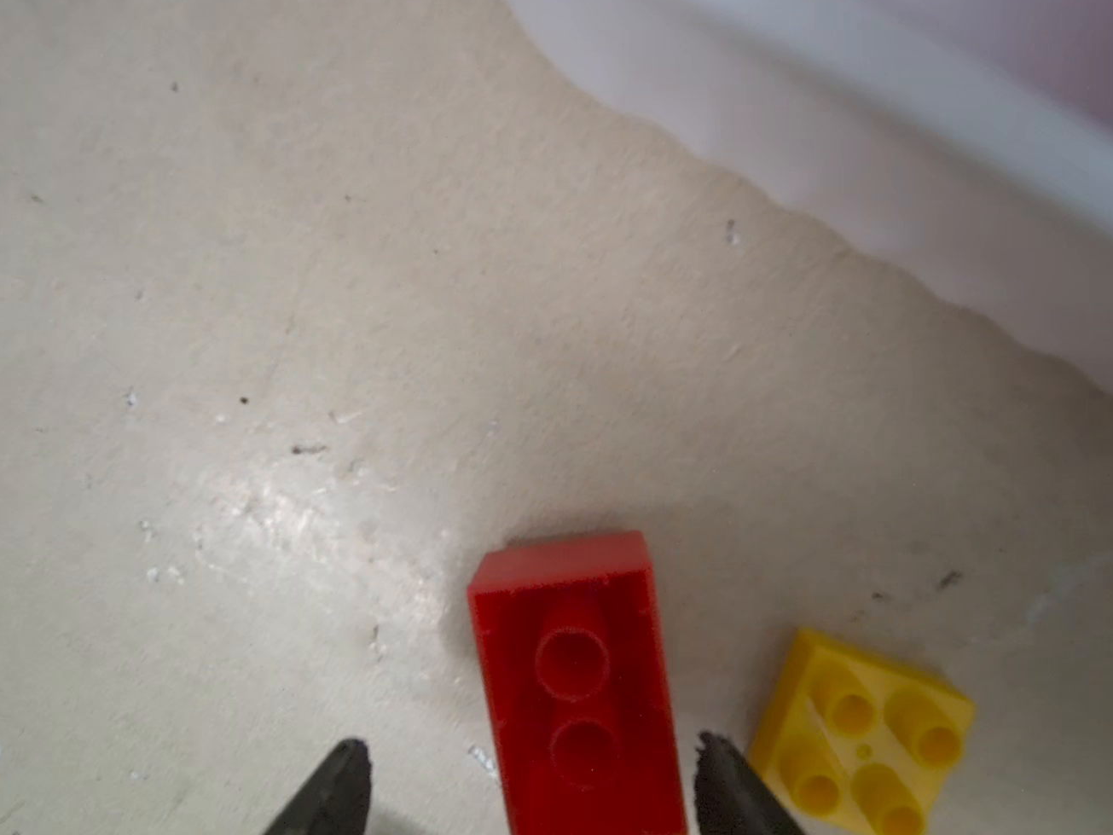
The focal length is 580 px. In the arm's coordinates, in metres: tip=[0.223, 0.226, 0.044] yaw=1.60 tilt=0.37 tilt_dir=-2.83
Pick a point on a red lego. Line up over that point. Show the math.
Red lego: pixel (563, 600)
Spot straight below the gripper: (534, 732)
Gap right in the picture ≈ 0.005 m
Gap up in the picture ≈ 0.023 m
Picture right, in the arm's axes = (cos(yaw), sin(yaw)) = (cos(1.60), sin(1.60)) = (-0.029, 1.000)
Picture up, in the arm's axes = (-sin(yaw), cos(yaw)) = (-1.000, -0.029)
Move = gap right × picture right + gap up × picture up = 0.005 × (-0.029, 1.000) + 0.023 × (-1.000, -0.029) = (-0.023, 0.004) m
Target = tip + move = (0.223, 0.226) + (-0.023, 0.004) = (0.200, 0.230) m
Length of the move = √((-0.023)² + 0.004²) = 0.023 m
Already lined up (within 0.02 m)? 0.023 ≥ 0.02, so no
